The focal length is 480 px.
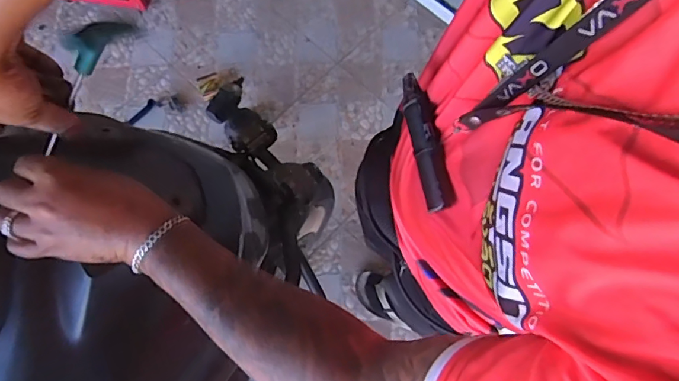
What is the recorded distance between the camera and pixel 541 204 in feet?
0.836

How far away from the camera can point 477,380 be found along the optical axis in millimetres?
268

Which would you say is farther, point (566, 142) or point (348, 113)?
point (348, 113)

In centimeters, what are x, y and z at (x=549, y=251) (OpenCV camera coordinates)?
(10.4, 3.1, 23.8)

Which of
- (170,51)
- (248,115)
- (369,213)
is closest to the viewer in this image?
(369,213)

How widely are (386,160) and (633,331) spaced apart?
43.3 centimetres

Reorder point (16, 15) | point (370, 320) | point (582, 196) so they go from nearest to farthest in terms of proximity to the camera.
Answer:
point (582, 196), point (16, 15), point (370, 320)

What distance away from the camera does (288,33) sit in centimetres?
166.8

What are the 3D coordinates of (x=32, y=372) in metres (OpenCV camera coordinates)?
(-0.254, 0.151, 0.396)

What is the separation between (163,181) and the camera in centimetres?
56.6

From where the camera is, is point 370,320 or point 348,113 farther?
point 348,113

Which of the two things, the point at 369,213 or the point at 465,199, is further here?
the point at 369,213

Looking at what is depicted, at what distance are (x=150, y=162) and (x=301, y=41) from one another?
119.4 centimetres

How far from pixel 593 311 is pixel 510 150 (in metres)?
0.106

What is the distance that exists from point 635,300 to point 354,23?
5.256 feet

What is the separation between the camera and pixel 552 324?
245 mm

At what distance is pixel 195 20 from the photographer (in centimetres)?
167.8

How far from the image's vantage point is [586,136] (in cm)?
23.1

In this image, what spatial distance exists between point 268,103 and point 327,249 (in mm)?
528

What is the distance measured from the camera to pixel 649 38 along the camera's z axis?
201 mm

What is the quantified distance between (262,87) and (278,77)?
67 mm

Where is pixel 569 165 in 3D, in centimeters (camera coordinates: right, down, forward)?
(11.5, -1.3, 23.9)

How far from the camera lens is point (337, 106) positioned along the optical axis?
5.206 feet
